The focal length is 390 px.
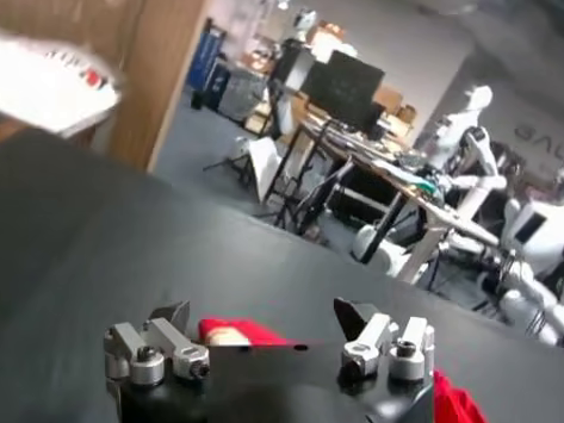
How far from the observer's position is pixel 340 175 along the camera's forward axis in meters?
2.22

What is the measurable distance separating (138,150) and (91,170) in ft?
1.82

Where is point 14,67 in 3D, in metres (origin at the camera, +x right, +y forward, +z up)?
(-0.512, 0.708, 0.277)

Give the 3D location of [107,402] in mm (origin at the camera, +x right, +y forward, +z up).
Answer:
(-104, 224, -114)

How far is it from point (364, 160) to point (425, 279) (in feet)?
5.35

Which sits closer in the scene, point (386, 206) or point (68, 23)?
point (68, 23)

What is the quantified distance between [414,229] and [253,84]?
3887 mm

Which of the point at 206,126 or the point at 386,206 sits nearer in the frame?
the point at 386,206

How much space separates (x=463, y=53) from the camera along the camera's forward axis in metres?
6.48

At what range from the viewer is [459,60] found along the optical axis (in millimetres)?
6529

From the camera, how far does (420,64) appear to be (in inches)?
261.69

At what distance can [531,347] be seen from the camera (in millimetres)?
690

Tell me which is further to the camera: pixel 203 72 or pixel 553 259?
pixel 203 72

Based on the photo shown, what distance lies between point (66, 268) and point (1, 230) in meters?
0.06

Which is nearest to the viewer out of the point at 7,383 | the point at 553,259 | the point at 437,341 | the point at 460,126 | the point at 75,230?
the point at 7,383

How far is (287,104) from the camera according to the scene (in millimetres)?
3765

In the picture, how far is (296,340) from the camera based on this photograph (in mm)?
380

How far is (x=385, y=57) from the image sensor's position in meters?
6.69

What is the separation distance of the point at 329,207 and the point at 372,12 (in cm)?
405.6

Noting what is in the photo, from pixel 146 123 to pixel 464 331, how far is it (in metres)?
0.85

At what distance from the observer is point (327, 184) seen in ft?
7.45

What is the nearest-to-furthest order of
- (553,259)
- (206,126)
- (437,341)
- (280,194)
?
(437,341) < (553,259) < (280,194) < (206,126)

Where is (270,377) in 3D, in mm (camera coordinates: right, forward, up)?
(-5, 158, -67)
